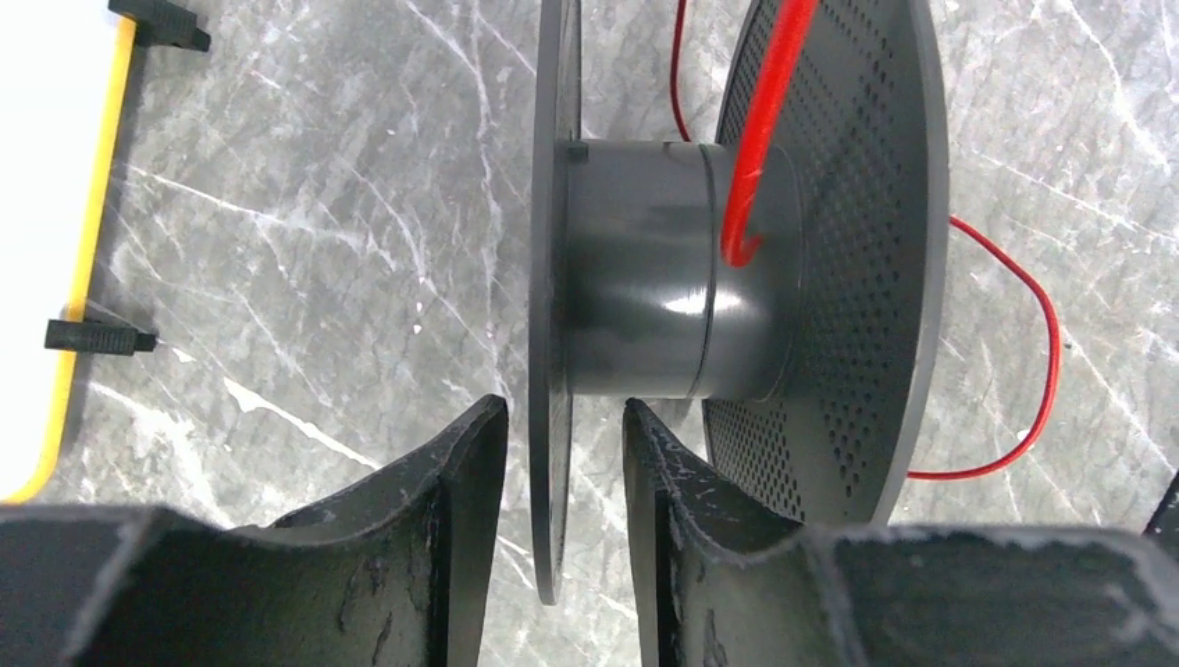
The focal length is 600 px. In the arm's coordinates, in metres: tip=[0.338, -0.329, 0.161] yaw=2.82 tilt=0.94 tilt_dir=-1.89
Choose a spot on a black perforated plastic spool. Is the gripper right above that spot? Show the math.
Black perforated plastic spool: at (812, 448)
Spot straight below the gripper: (563, 407)
Error right in the picture ≈ 0.062 m
Error up in the picture ≈ -0.009 m
Picture right, in the arm's axes = (cos(yaw), sin(yaw)) = (cos(2.82), sin(2.82)) = (-0.949, 0.316)
Picture up, in the arm's axes = (-sin(yaw), cos(yaw)) = (-0.316, -0.949)
Move = error right · picture right + error up · picture up = 0.062 · (-0.949, 0.316) + (-0.009) · (-0.316, -0.949) = (-0.056, 0.028) m
New position = tip + move = (0.338, -0.329) + (-0.056, 0.028) = (0.282, -0.301) m
Length of the move = √((-0.056)² + 0.028²) = 0.063 m
Lined up (within 0.02 m)? 0.063 ≥ 0.02, so no
